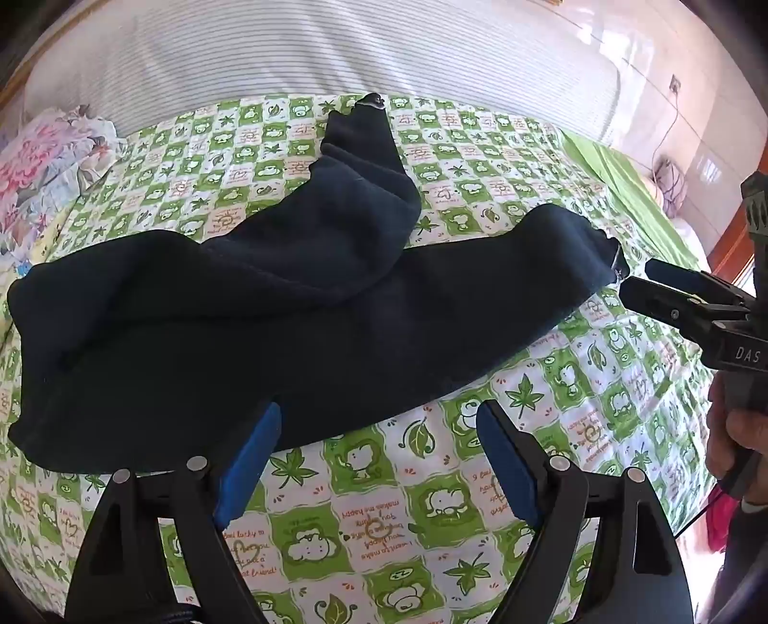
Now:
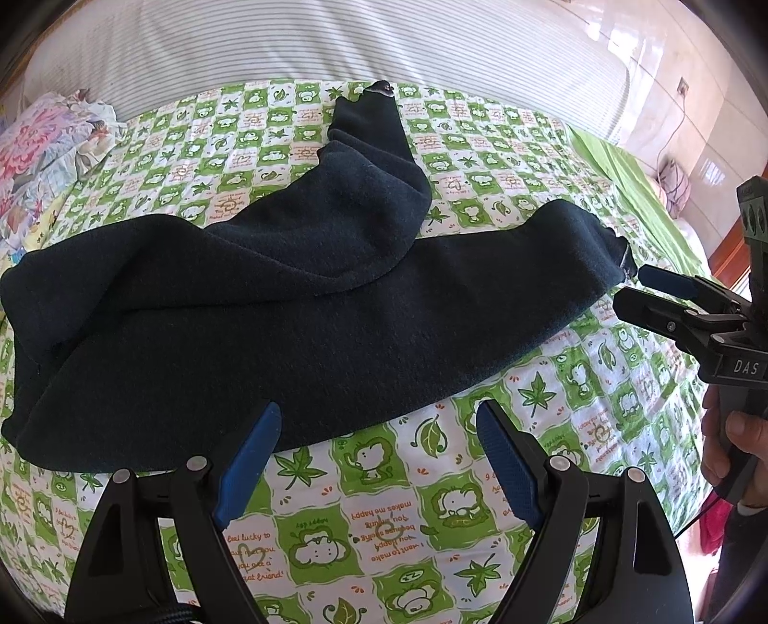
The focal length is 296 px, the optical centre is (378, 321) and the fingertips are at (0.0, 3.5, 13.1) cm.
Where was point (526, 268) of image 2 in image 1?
[513, 274]
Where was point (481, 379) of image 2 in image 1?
[468, 382]
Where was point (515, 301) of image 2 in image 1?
[501, 306]
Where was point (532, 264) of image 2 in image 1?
[518, 270]
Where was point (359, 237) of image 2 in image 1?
[348, 250]
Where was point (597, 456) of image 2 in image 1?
[588, 456]
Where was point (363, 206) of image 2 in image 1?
[351, 220]
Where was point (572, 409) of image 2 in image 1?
[561, 410]
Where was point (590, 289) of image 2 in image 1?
[577, 292]
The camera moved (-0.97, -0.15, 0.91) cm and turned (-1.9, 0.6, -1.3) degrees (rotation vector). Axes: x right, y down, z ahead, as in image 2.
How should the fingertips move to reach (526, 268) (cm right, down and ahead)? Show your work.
Match in image 1: (513, 274)
Lens distortion: too large to triangulate
Estimated depth ≈ 21.9 cm
Right of the camera ≈ 12.2 cm
Down from the camera ≈ -4.4 cm
Offset = (right, down, depth) - fingertips = (12.2, -4.4, 21.9) - (0.0, 3.5, 13.1) = (12.2, -7.9, 8.8) cm
Would closing now pinch that exact spot? no
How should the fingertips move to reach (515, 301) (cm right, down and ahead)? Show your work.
Match in image 1: (501, 306)
Lens distortion: too large to triangulate
Estimated depth ≈ 20.2 cm
Right of the camera ≈ 10.1 cm
Down from the camera ≈ -1.5 cm
Offset = (right, down, depth) - fingertips = (10.1, -1.5, 20.2) - (0.0, 3.5, 13.1) = (10.1, -5.0, 7.1) cm
Would closing now pinch that exact spot? no
